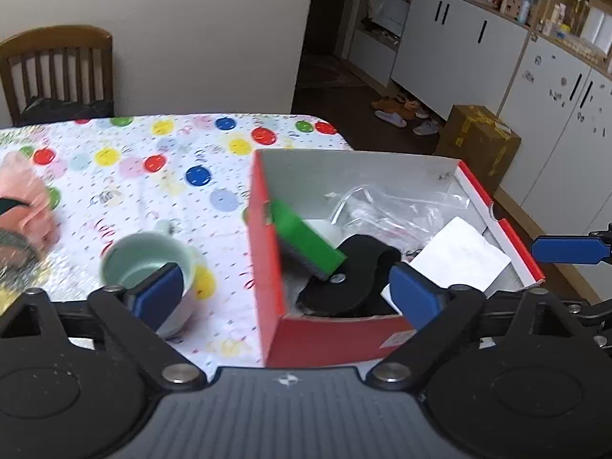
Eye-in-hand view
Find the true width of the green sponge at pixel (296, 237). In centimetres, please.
2.9 cm
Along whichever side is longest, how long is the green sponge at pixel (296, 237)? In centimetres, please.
8.1 cm, roughly.
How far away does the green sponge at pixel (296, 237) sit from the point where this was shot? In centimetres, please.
The depth is 31.9 cm.
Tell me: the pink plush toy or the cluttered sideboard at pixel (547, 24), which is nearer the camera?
Should be the pink plush toy.
